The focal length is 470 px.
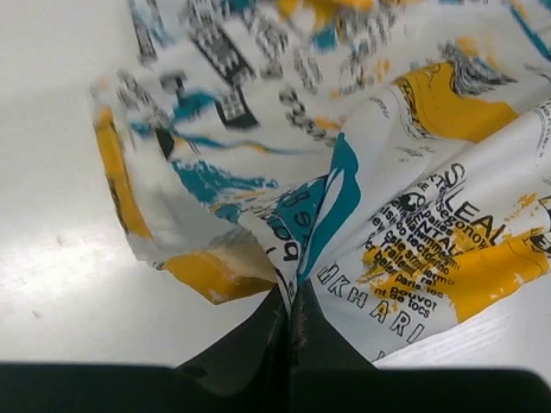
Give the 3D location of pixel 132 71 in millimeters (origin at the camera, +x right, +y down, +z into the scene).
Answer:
(-86, -81, 292)

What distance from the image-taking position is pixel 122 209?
26.9 centimetres

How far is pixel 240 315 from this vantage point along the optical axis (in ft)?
0.989

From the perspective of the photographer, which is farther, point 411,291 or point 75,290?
point 75,290

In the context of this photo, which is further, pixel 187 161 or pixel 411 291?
pixel 187 161

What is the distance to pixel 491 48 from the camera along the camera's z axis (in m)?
0.309

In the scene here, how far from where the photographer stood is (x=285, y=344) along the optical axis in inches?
3.77

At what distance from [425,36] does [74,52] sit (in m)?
0.223

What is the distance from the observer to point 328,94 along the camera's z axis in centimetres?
29.9

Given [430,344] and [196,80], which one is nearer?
[196,80]

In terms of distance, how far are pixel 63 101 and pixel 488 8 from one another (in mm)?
290

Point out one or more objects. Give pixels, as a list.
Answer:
- cloth [431, 157]

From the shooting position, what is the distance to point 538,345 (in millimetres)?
357

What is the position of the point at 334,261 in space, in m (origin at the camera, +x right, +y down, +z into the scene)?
(0.019, 0.018, 0.150)

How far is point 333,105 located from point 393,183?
0.480 feet

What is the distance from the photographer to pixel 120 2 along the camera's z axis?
0.976ft

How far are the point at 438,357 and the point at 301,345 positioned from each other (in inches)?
11.23

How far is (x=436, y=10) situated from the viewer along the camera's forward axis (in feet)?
1.056
